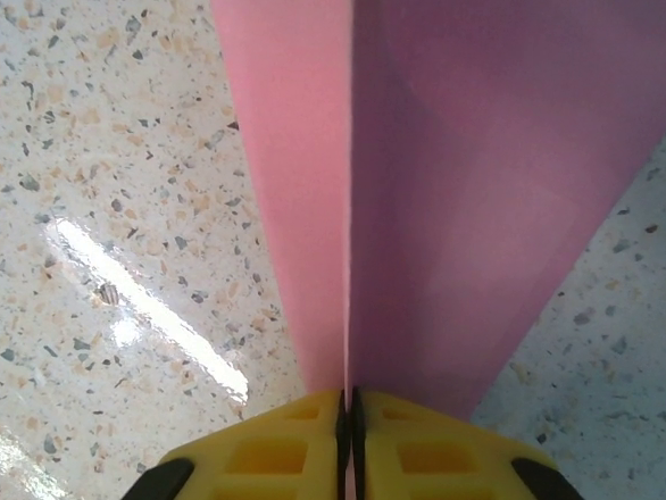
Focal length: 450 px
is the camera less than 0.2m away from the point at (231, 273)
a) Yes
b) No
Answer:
a
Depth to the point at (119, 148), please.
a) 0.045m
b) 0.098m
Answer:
b
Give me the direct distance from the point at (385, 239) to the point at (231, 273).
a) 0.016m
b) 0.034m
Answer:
b
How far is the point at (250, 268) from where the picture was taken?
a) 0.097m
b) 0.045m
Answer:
a
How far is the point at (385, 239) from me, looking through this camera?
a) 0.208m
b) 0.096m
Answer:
b
